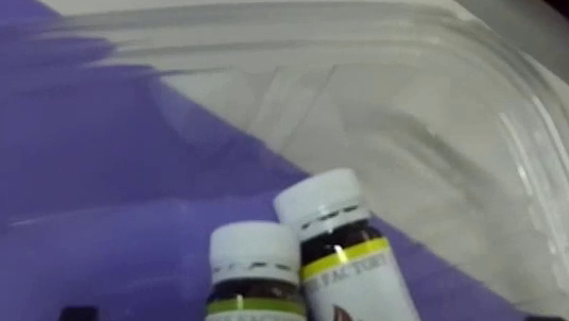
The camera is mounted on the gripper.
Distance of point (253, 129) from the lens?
Approximately 21.8 centimeters

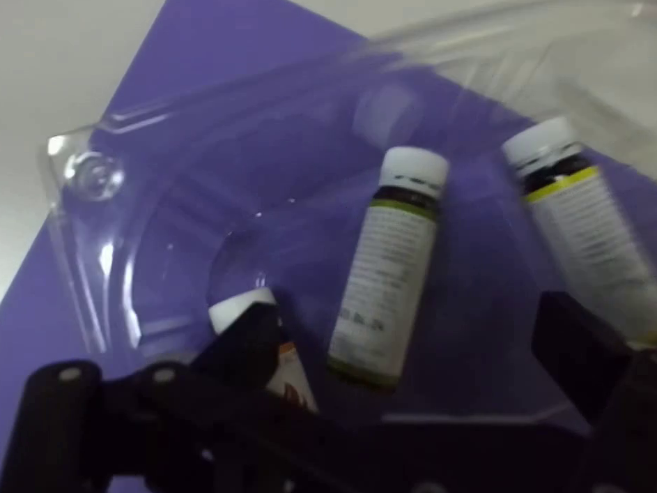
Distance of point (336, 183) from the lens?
Approximately 19.2 centimeters

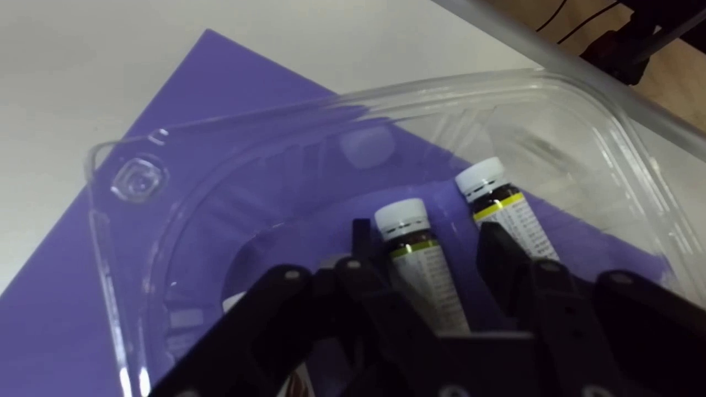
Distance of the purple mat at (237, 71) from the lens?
Approximately 19.4 centimeters

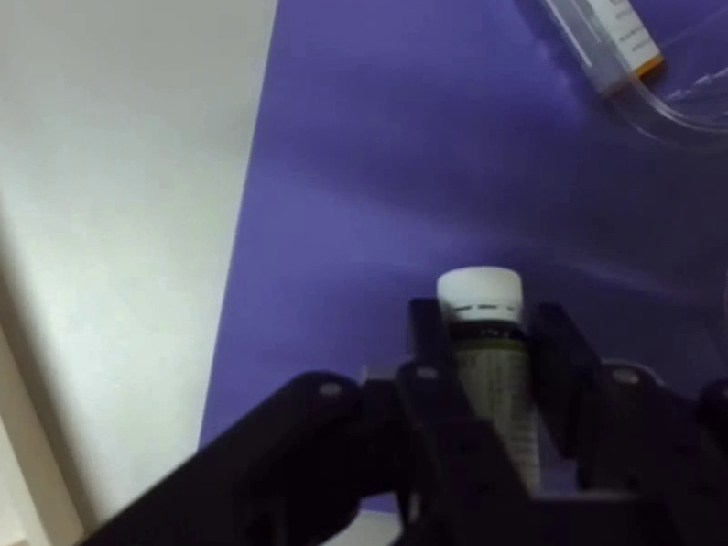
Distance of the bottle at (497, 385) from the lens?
Approximately 15.8 centimeters

